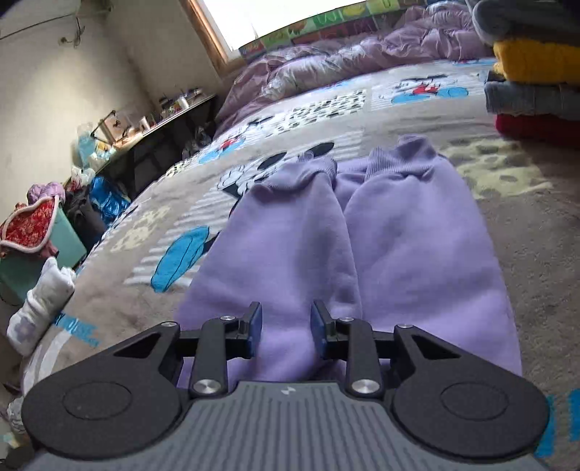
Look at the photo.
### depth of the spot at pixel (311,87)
Approx. 112.5 centimeters

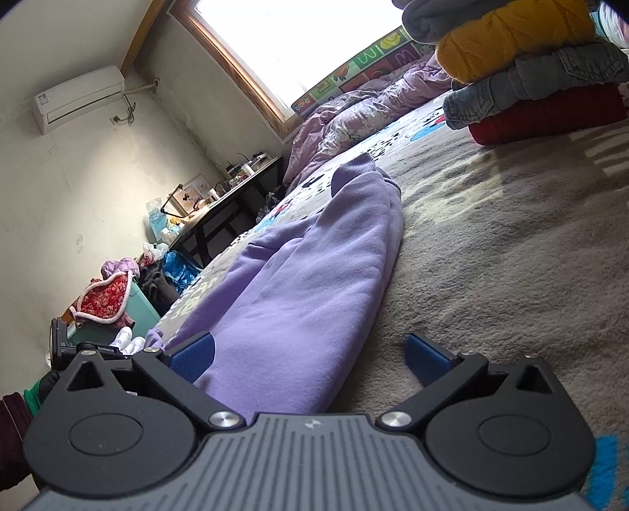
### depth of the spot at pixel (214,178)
Approx. 228.7 centimeters

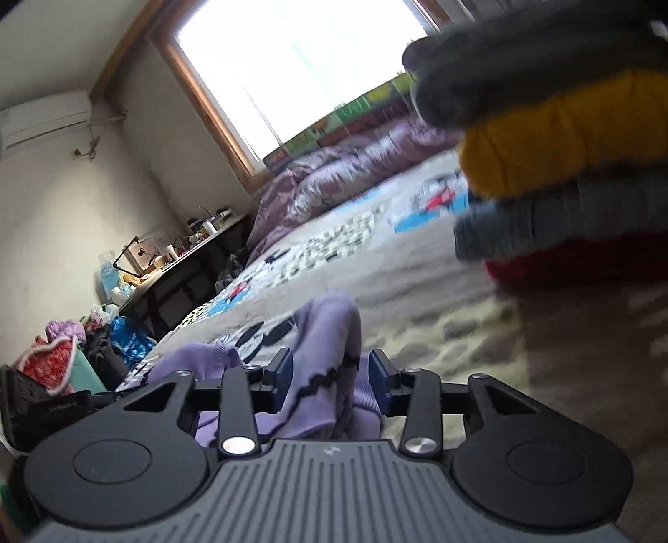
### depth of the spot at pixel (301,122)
Approx. 158.6 centimeters

